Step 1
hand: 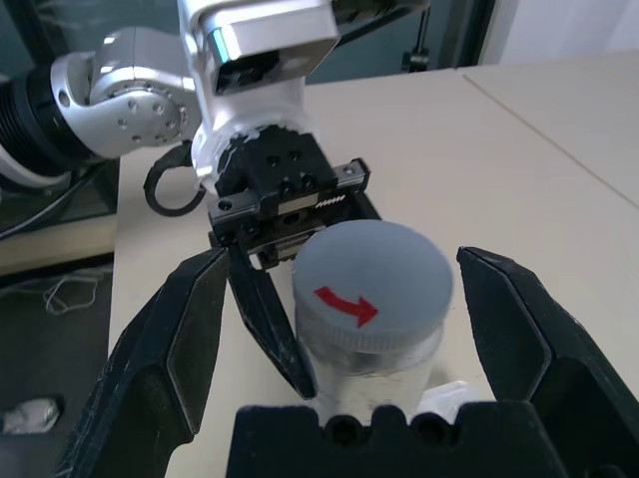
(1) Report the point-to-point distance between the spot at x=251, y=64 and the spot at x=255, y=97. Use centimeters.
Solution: 3.0
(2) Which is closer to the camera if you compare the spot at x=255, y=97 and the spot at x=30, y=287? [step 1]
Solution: spot at x=255, y=97
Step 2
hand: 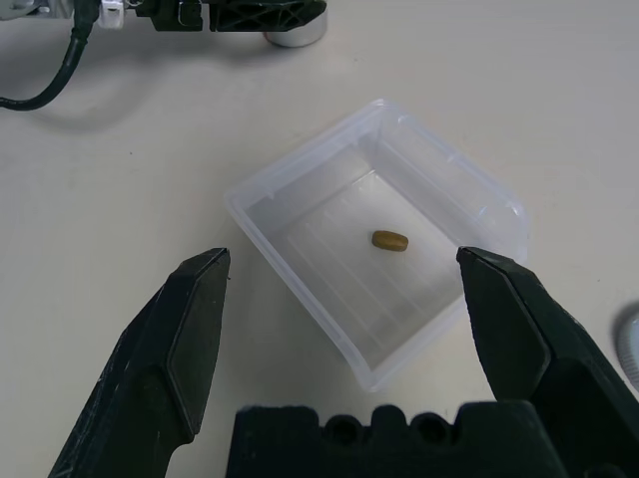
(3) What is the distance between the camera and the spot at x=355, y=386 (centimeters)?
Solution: 17.9
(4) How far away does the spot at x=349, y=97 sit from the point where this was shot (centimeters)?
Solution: 28.8
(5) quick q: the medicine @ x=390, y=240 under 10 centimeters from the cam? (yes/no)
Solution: no
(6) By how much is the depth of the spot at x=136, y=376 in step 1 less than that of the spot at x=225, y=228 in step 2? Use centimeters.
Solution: 15.6
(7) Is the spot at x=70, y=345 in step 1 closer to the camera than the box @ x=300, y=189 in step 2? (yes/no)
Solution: no
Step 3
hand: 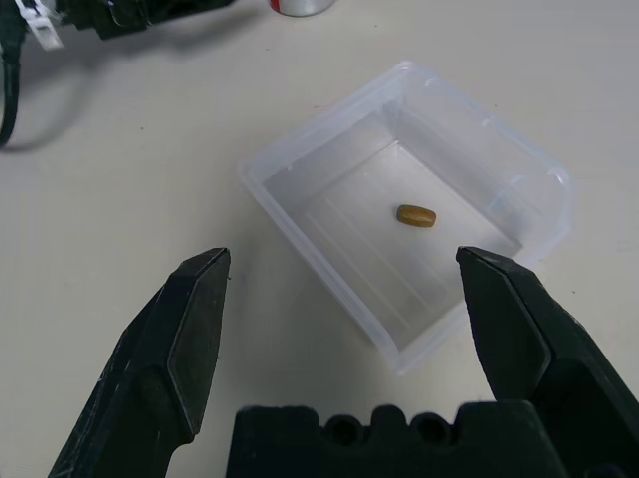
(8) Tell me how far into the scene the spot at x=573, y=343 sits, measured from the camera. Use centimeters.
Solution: 7.7
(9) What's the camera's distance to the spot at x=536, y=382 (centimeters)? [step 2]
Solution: 8.1
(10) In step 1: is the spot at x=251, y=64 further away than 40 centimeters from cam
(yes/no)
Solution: no
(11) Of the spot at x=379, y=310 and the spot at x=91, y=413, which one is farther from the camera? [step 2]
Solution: spot at x=379, y=310
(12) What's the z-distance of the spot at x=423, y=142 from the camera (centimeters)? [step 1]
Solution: 60.3
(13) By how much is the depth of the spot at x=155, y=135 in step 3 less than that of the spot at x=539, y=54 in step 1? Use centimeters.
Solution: 143.1
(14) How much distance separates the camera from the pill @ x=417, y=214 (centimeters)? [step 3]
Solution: 19.4
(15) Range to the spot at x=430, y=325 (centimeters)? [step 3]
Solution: 17.4
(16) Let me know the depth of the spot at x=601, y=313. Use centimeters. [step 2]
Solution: 18.9
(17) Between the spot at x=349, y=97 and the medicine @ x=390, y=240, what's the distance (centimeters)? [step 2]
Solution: 13.2
